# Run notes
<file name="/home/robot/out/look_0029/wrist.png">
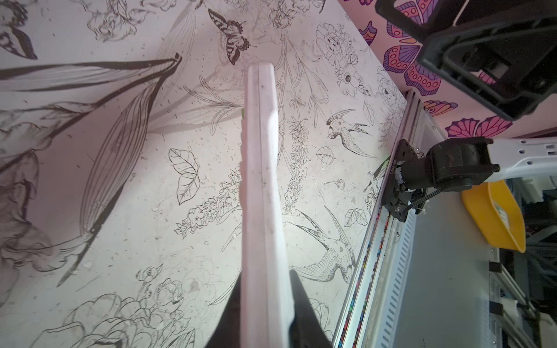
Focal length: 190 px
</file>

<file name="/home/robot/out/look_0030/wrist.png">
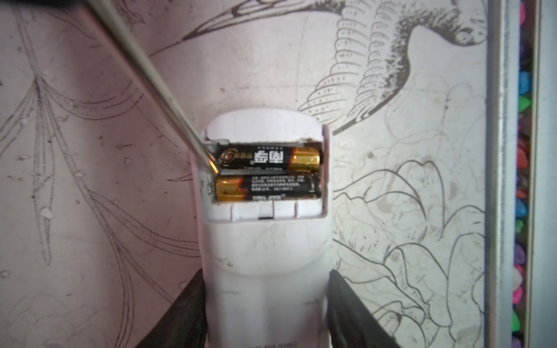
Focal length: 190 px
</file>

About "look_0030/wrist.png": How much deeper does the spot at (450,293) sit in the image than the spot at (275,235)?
2.3 centimetres
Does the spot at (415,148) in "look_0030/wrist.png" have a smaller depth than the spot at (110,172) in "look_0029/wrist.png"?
yes
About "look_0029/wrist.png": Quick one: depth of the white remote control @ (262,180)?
7.9 centimetres
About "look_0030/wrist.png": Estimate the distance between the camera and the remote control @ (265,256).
7.9 centimetres
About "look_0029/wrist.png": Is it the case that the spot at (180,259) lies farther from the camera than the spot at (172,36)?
no
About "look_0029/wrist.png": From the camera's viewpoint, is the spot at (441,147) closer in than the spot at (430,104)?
yes
